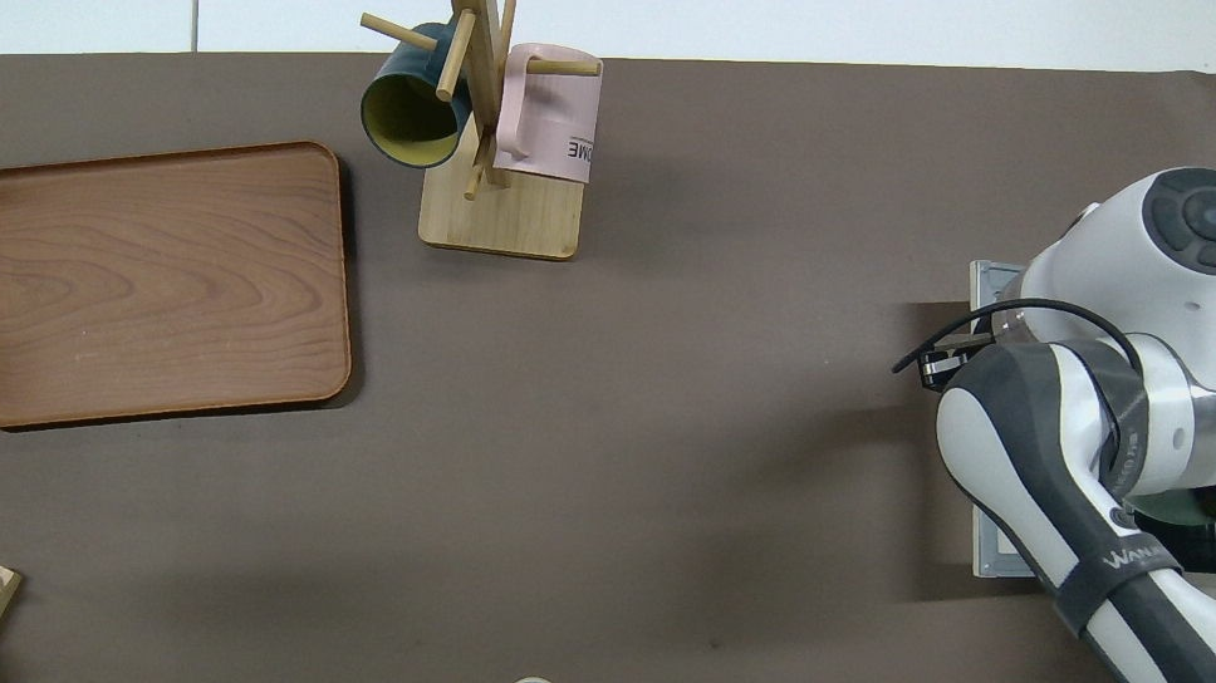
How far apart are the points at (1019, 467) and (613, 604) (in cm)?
44.9
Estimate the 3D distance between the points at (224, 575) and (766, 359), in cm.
58.0
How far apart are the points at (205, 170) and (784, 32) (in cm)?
61.5
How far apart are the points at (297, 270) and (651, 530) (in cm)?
43.9
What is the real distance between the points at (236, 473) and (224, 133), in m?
0.351
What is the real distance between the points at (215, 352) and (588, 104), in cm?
44.0
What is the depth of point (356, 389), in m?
0.856
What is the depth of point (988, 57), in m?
0.890
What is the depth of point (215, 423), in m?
0.852
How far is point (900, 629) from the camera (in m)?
0.841
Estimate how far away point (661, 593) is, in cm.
84.1
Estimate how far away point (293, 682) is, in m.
0.836
